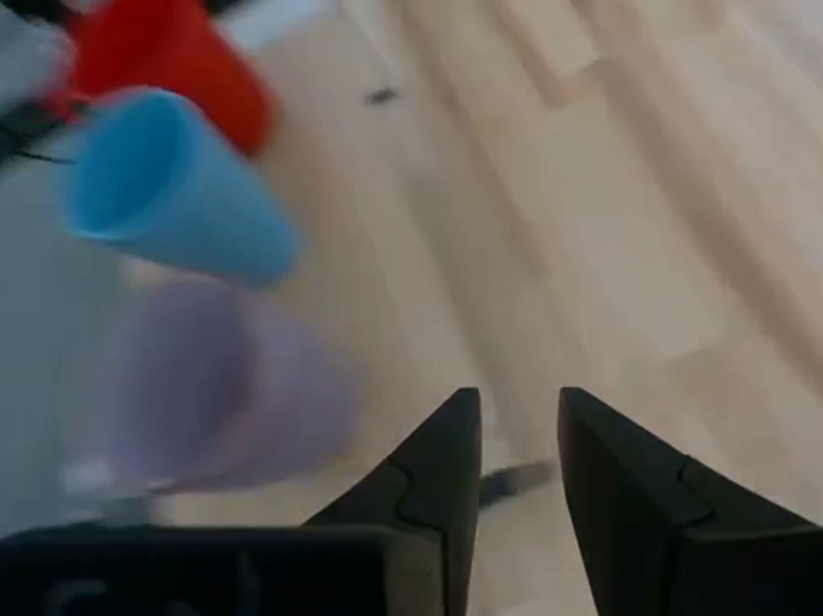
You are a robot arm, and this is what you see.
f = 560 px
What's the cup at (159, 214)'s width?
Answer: The cup at (159, 214) measures 70 millimeters across.
